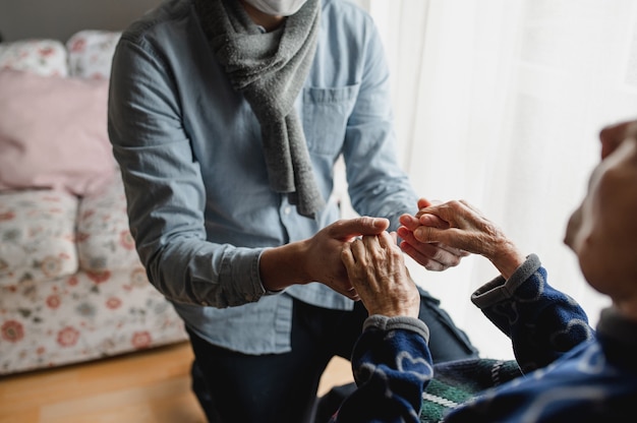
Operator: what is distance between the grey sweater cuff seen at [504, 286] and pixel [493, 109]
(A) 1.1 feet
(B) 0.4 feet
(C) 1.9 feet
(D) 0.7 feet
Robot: (C) 1.9 feet
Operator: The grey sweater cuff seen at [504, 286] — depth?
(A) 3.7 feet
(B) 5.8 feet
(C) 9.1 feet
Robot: (A) 3.7 feet
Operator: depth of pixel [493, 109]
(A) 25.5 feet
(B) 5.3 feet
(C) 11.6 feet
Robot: (B) 5.3 feet
